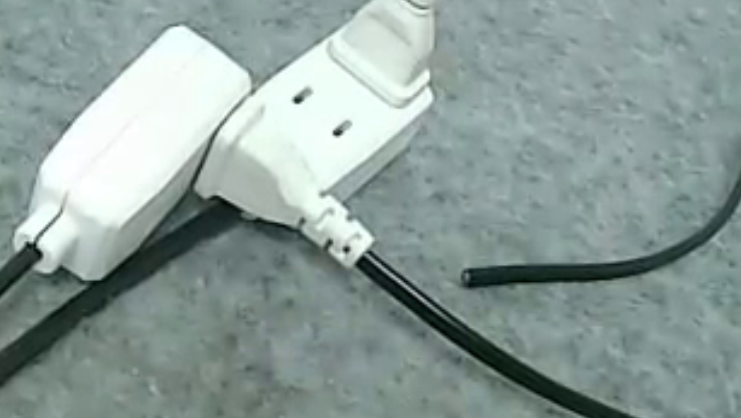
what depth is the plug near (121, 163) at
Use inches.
The estimated depth of the plug near (121, 163) from the camera is 8.0 in.

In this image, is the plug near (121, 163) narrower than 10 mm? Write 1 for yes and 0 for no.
0

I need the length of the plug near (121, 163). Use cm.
A ruler laid along the plug near (121, 163) would read about 5.7 cm.

